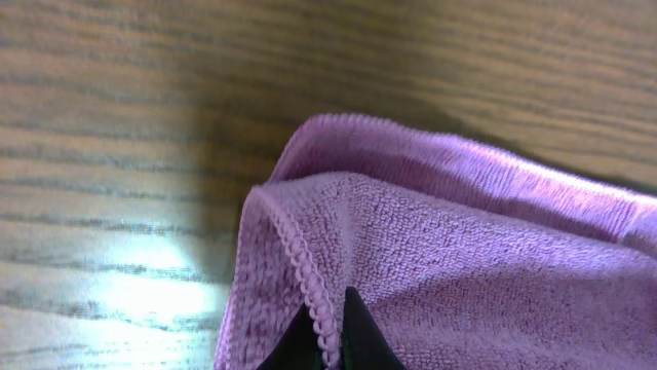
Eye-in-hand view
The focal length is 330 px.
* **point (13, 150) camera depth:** 0.098 metres
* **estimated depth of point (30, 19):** 0.094 metres
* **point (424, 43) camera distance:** 0.126 metres
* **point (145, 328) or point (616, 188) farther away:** point (616, 188)
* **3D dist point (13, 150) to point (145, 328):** 0.070 metres
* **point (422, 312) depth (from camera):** 0.124 metres
